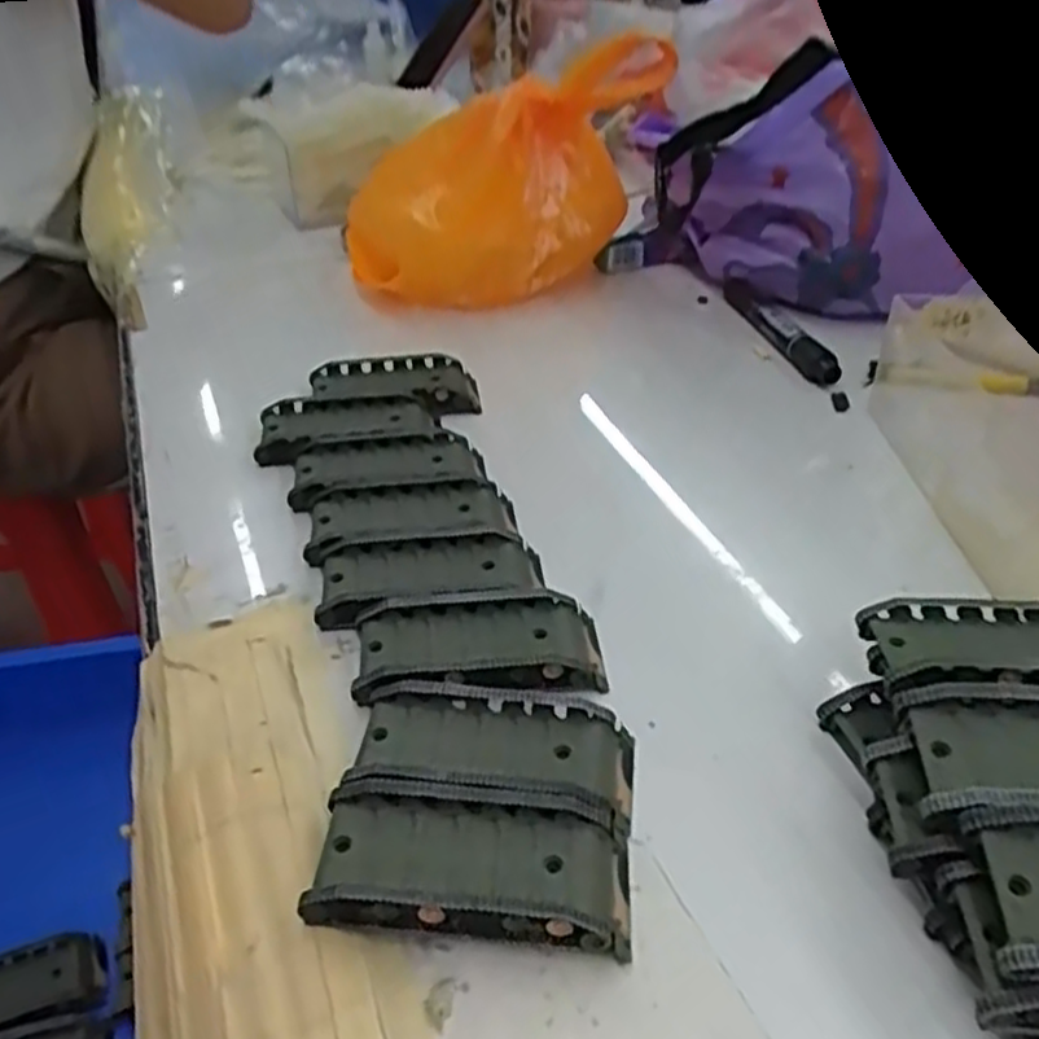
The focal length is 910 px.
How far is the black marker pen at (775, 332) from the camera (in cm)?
61.5
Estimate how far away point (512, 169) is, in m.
0.582
